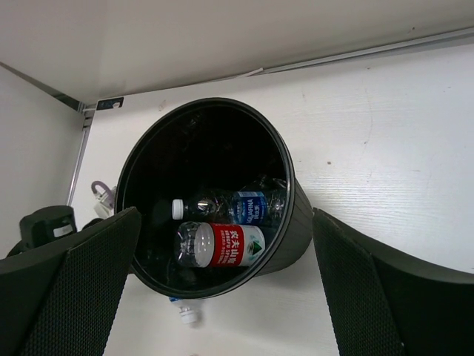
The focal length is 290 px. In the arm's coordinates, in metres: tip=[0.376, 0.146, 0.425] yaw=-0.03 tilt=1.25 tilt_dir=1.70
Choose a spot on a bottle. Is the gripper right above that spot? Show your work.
Bottle: at (203, 244)
Going straight down, the gripper lands at: (334, 262)
Error right in the image ≈ -0.142 m
Error up in the image ≈ 0.014 m
Image right, in the arm's axes = (cos(yaw), sin(yaw)) = (cos(-0.03), sin(-0.03)) = (1.000, -0.030)
Image up, in the arm's axes = (-sin(yaw), cos(yaw)) = (0.030, 1.000)
Move = error right * image right + error up * image up = -0.142 * (1.000, -0.030) + 0.014 * (0.030, 1.000) = (-0.142, 0.018) m
New position = tip + move = (0.376, 0.146) + (-0.142, 0.018) = (0.234, 0.164) m
Distance to move = sqrt((-0.142)^2 + 0.018^2) = 0.143 m
Lined up (within 0.02 m)? 0.143 >= 0.02, so no
